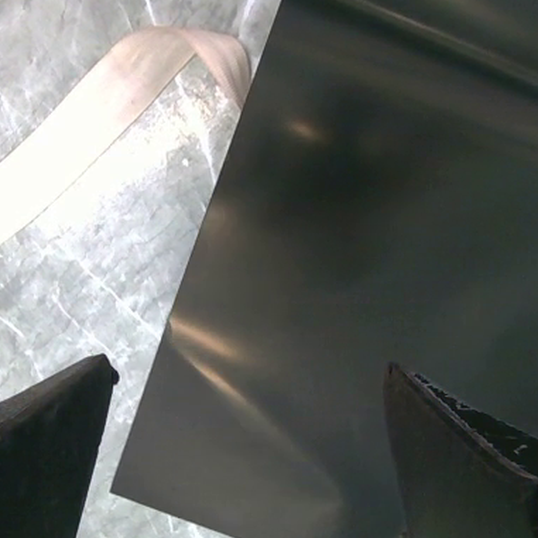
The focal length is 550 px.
Forward distance along the tool axis, fingertips to the cream ribbon strip? Measure in centimeters.
Answer: 14cm
Left or right: which way must the jaws travel to line up with the cream ribbon strip?
Answer: left
